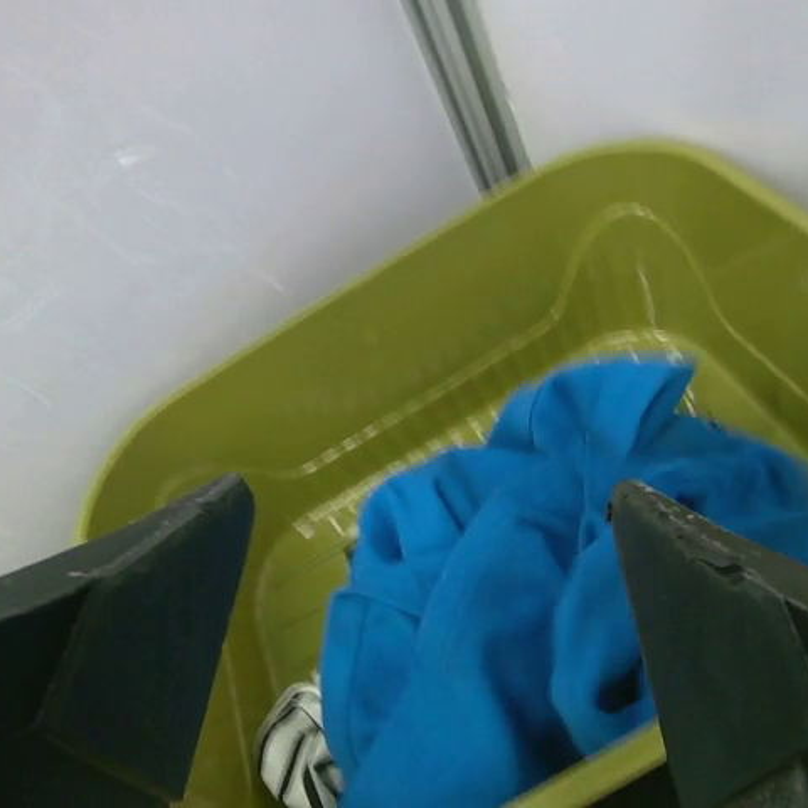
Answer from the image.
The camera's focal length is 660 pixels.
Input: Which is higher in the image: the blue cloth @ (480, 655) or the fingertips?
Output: the fingertips
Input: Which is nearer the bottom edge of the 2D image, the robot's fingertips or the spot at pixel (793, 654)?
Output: the spot at pixel (793, 654)
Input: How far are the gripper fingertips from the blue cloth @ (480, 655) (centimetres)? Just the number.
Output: 13.7
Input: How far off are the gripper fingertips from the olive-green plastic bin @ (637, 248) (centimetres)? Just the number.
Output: 29.1
